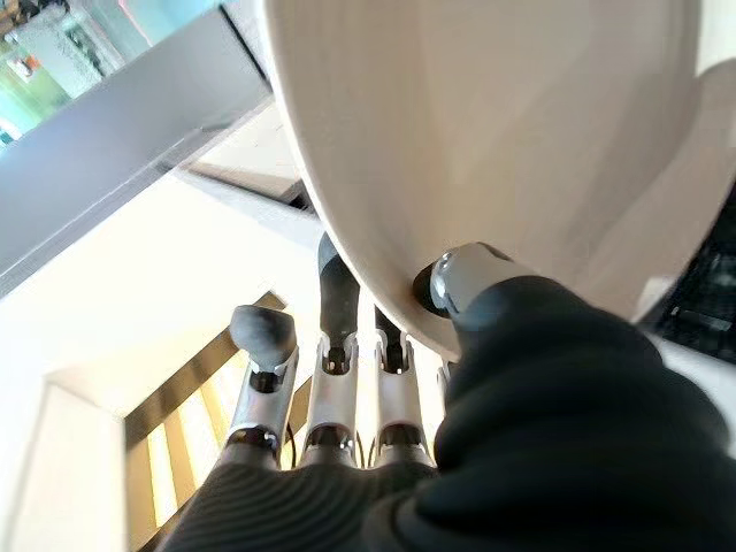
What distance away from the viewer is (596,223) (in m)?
0.16

